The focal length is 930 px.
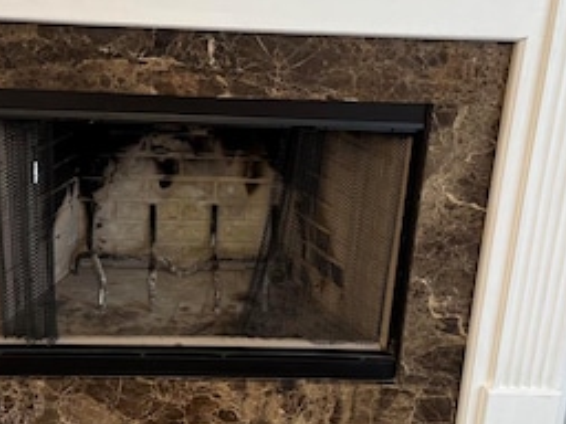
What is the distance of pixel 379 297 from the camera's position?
2.06 meters

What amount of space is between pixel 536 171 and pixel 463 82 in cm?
23

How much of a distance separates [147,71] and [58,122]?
0.27 m

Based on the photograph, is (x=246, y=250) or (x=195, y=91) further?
(x=246, y=250)

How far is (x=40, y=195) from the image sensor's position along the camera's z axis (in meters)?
1.97

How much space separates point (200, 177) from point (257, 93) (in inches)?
13.9

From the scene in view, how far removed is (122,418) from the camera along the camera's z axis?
2.01 m

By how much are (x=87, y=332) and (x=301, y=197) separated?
567 millimetres

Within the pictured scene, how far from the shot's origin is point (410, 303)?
1999mm

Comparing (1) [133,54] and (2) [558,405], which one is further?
(2) [558,405]

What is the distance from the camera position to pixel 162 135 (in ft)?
6.55

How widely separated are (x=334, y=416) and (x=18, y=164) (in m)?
0.88

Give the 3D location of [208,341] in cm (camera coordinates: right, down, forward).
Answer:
(-17, 29, 206)

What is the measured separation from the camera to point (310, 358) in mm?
2038

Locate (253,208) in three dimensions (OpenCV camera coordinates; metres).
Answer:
(-0.07, -0.01, 2.13)

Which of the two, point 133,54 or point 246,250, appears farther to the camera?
point 246,250

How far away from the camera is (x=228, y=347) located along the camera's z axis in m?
2.04

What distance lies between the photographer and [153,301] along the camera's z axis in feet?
7.05

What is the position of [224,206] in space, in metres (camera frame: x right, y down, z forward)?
(-0.14, -0.01, 2.13)

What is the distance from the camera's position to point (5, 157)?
1.88 metres

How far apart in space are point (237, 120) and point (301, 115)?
0.42 ft
